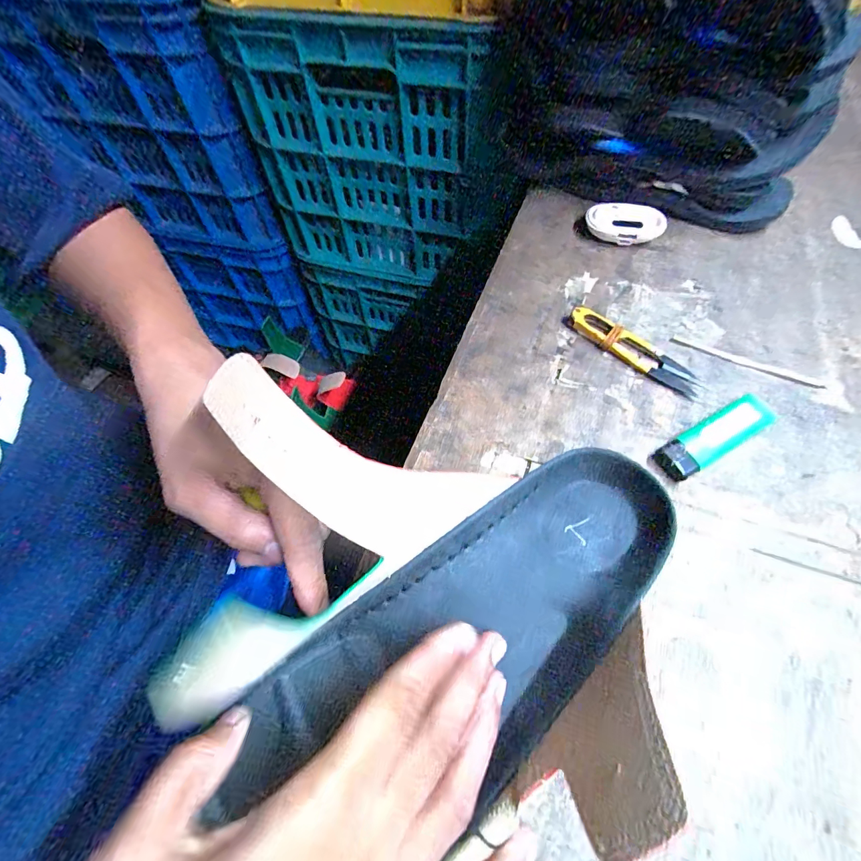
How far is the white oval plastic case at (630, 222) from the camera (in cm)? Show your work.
Opposite edges: (585, 225), (667, 225)
Real size ≈ 7.0 cm
Size in pixels = 667 − 585 = 82 px
Focal length ≈ 420 px
Depth = focal length × real size ÷ size in pixels = 420 × 7.0 ÷ 82 = 35.9 cm
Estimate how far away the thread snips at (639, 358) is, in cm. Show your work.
Opposite edges: (569, 313), (696, 394)
Real size ≈ 10.7 cm
Size in pixels = √((696 − 569)² + (394 − 313)²) = 151 px
Depth = focal length × real size ÷ size in pixels = 420 × 10.7 ÷ 151 = 29.8 cm
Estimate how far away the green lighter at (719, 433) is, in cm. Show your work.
Opposite edges: (661, 472), (767, 407)
Real size ≈ 7.7 cm
Size in pixels = √((767 − 661)² + (472 − 407)²) = 124 px
Depth = focal length × real size ÷ size in pixels = 420 × 7.7 ÷ 124 = 26.1 cm
